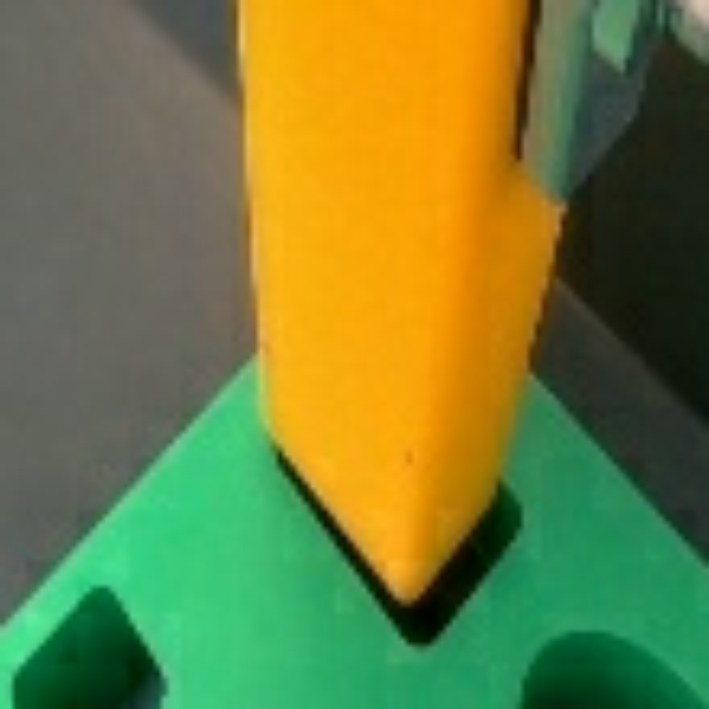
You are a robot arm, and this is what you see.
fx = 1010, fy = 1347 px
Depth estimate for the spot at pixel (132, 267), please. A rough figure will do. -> 33 centimetres
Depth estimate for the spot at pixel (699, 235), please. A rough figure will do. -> 27 centimetres
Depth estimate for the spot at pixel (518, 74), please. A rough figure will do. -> 13 centimetres
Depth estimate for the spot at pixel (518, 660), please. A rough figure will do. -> 22 centimetres
